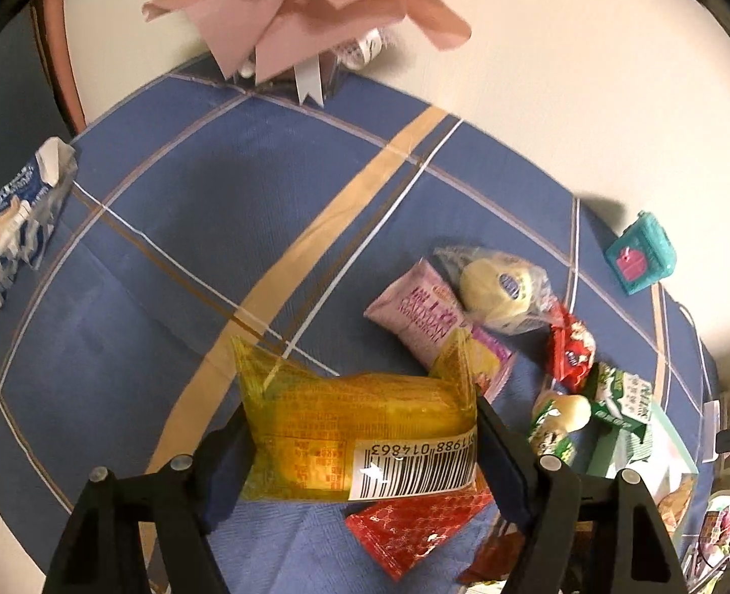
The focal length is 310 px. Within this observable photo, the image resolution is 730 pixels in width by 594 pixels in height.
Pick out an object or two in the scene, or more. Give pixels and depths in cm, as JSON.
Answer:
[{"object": "yellow snack pack", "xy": [354, 426], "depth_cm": 8.9}]

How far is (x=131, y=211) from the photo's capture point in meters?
0.213

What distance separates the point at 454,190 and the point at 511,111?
18.1 centimetres

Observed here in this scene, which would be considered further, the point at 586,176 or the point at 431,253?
the point at 586,176

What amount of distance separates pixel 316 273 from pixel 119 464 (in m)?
0.201

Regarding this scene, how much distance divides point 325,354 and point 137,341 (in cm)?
13.7

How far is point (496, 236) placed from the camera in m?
0.279

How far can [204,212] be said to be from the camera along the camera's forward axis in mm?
226

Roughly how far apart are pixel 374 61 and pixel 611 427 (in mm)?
530

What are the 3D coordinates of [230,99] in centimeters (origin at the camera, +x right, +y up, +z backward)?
(-16.6, 24.9, -30.2)

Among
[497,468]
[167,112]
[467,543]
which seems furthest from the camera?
[167,112]

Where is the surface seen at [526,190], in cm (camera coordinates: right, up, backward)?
(19.8, 13.4, -33.0)

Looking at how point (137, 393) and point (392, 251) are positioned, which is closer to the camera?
point (137, 393)

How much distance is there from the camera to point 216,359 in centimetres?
18.3

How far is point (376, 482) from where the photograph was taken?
0.280 feet

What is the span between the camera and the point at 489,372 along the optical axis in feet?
0.615

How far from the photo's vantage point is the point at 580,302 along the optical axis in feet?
0.890

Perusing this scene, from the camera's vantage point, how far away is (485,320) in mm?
208
